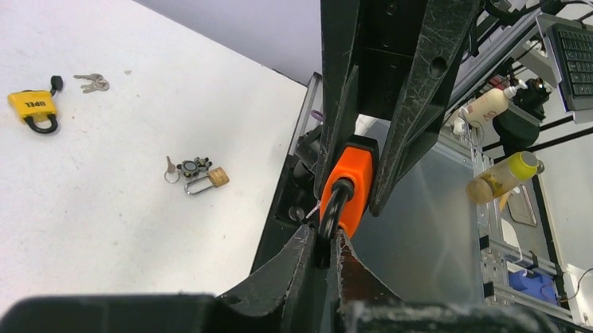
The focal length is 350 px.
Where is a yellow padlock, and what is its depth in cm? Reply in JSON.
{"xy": [31, 103], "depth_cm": 49.1}
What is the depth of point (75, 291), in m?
0.438
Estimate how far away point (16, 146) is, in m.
0.481
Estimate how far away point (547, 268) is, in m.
0.885
